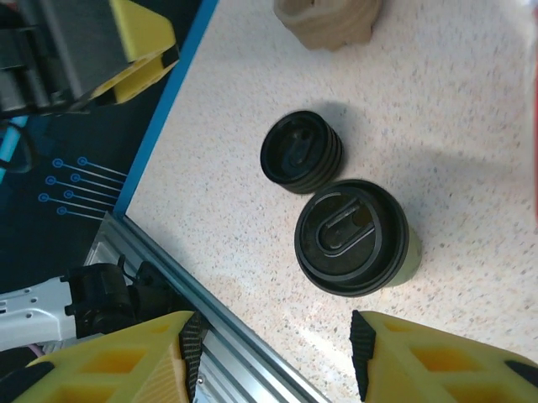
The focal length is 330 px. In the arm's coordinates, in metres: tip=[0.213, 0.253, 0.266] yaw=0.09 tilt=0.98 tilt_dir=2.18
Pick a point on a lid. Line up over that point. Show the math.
Lid: at (351, 231)
Where the gripper would land: (449, 322)
Gap right in the picture ≈ -0.032 m
Gap up in the picture ≈ 0.062 m
Picture right, in the arm's axes = (cos(yaw), sin(yaw)) = (cos(0.09), sin(0.09)) = (0.996, 0.090)
Picture up, in the arm's axes = (-sin(yaw), cos(yaw)) = (-0.090, 0.996)
Move = gap right × picture right + gap up × picture up = -0.032 × (0.996, 0.090) + 0.062 × (-0.090, 0.996) = (-0.037, 0.059) m
Goal = tip + move = (0.213, 0.253) + (-0.037, 0.059) = (0.176, 0.312) m
Distance to move = √((-0.037)² + 0.059²) = 0.070 m
Lined up already (within 0.02 m)? 0.070 ≥ 0.02, so no
